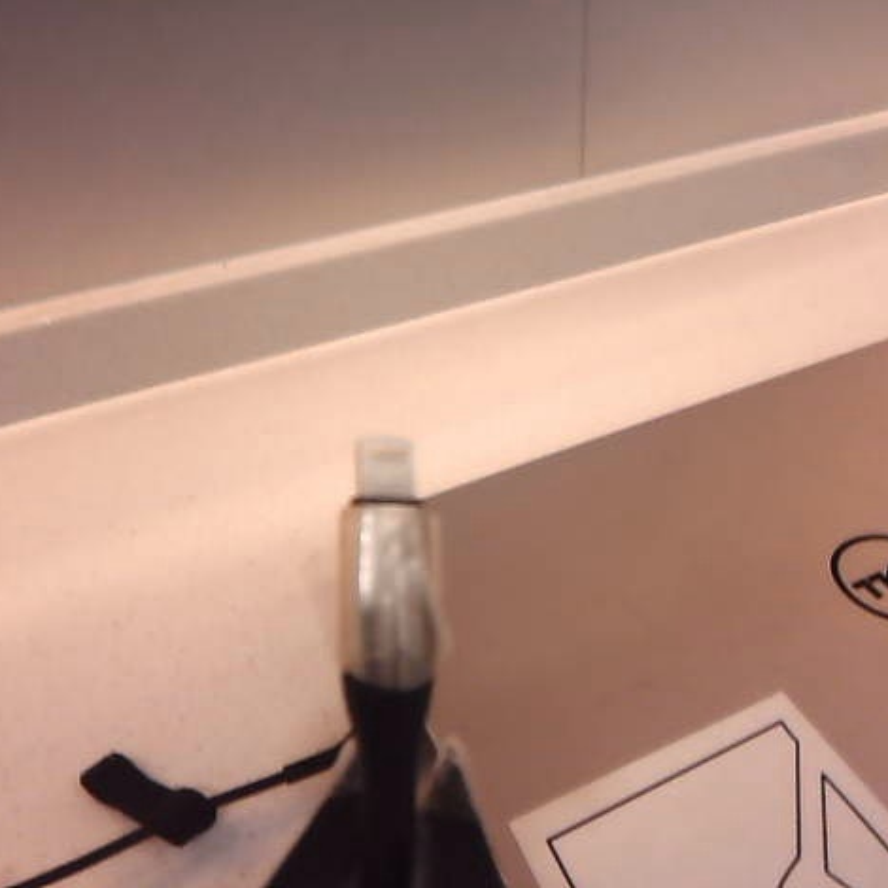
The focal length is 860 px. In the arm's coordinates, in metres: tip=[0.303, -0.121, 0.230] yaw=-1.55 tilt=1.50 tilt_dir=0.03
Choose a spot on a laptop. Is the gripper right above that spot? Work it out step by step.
Laptop: pixel (762, 624)
Going straight down, the gripper lands: below the image
Error right in the image ≈ 0.087 m
Error up in the image ≈ 0.141 m
Image right, in the arm's axes = (cos(yaw), sin(yaw)) = (cos(-1.55), sin(-1.55)) = (0.021, -1.000)
Image up, in the arm's axes = (-sin(yaw), cos(yaw)) = (1.000, 0.021)
Move = error right × image right + error up × image up = 0.087 × (0.021, -1.000) + 0.141 × (1.000, 0.021) = (0.143, -0.084) m
Target = tip + move = (0.303, -0.121) + (0.143, -0.084) = (0.446, -0.205) m
Length of the move = √(0.143² + (-0.084)²) = 0.166 m
Lined up (within 0.02 m)? 0.166 ≥ 0.02, so no
